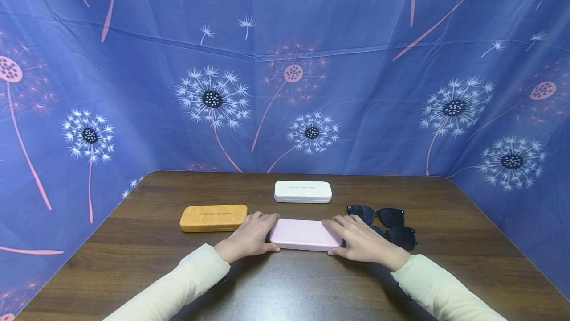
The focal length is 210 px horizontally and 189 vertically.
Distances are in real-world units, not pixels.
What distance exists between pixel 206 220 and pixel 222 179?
0.676 ft

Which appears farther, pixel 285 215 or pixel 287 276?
pixel 285 215

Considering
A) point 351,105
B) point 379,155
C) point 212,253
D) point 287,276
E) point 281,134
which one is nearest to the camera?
point 212,253

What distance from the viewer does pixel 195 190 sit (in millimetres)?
635

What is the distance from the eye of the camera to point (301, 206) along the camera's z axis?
58.4 centimetres

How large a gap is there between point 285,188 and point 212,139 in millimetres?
266

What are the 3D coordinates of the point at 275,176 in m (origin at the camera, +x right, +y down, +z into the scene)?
(-0.014, 0.058, 0.704)

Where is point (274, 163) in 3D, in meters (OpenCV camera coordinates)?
(-0.015, 0.009, 0.670)

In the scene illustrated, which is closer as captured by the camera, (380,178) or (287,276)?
(287,276)

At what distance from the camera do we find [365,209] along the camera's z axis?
0.547m

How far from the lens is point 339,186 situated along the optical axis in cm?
64.9

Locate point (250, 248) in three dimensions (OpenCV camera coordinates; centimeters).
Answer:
(-5.4, 17.8, 38.1)

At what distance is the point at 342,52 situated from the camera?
0.441 m

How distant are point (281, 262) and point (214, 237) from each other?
17.5 cm

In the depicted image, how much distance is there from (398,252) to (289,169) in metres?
0.398

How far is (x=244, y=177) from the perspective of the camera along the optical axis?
69.4cm

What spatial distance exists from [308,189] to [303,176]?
11.5 centimetres

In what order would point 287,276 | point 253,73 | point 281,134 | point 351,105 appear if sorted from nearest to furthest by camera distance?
point 287,276
point 253,73
point 351,105
point 281,134

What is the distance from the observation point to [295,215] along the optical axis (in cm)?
53.7

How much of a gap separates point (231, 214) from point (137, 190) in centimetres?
35.1

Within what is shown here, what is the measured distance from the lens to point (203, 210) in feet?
1.716

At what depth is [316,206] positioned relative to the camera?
0.583 metres

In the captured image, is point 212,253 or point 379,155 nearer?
point 212,253
